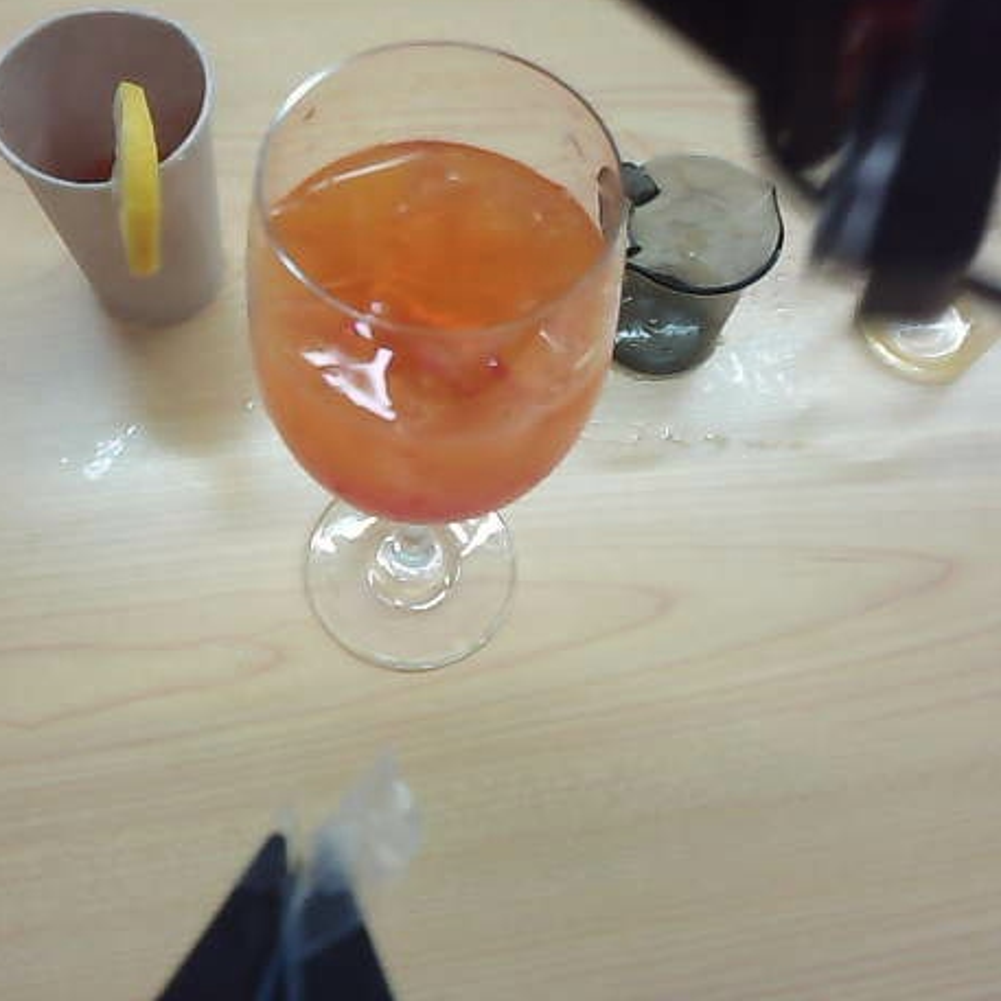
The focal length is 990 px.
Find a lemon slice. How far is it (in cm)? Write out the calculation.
Location: (139, 163)
Opposite edges: (131, 81), (142, 274)
Size in the image = √((142 - 131)² + (274 - 81)²) = 193 px
Physical size ≈ 5.3 cm
Distance = focal length × physical size / size in the image = 990 × 5.3 / 193 = 27.2 cm
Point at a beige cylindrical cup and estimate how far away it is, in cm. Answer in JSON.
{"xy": [55, 79], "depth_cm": 34.1}
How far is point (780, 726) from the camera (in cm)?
32.9
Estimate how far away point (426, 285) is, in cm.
19.3
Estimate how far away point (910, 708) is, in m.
0.332
